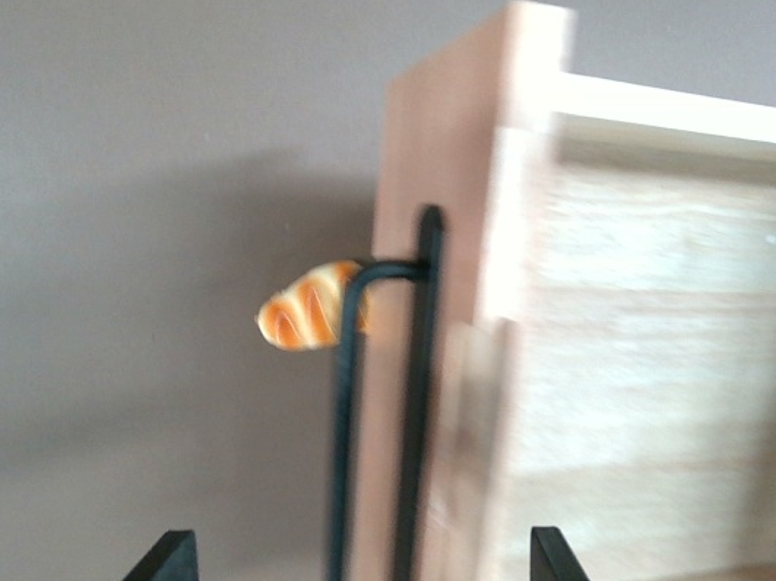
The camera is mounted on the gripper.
- Is the handle at (x=344, y=438) further left than the gripper is? (yes/no)
- Yes.
- how far till the fingertips are even with the handle at (x=344, y=438)
Round it.
- 0.06 meters.
